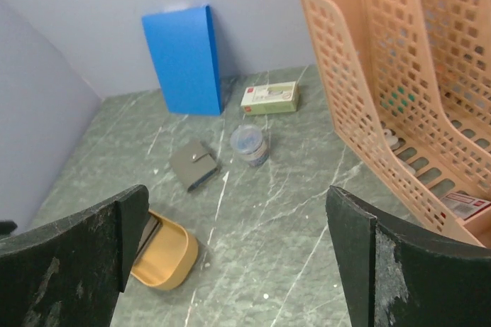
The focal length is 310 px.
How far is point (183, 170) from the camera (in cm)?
61.2
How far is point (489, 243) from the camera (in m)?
0.364
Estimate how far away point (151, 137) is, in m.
0.743
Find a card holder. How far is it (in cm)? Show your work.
Pixel: (193, 164)
Edge pixels: (176, 176), (209, 152)
Size in pixels = sqrt((209 - 176)^2 + (176 - 152)^2) = 41 px
Real size: about 8.0 cm
Distance from the camera = focal length * real size / size in pixels = 310 * 8.0 / 41 = 60.5 cm
